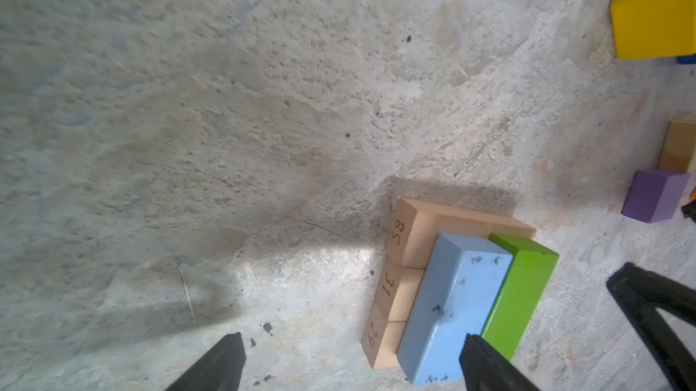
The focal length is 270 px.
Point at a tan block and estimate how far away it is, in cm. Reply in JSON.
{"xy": [381, 338], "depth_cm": 11.9}
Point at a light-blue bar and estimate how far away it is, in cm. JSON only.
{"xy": [467, 270], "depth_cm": 10.2}
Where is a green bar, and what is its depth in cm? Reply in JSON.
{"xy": [528, 276], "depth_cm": 11.7}
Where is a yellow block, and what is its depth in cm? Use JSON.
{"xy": [671, 12], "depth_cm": 11.2}
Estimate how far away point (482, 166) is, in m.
0.13
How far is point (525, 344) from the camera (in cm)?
19.4
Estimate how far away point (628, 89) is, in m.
0.15
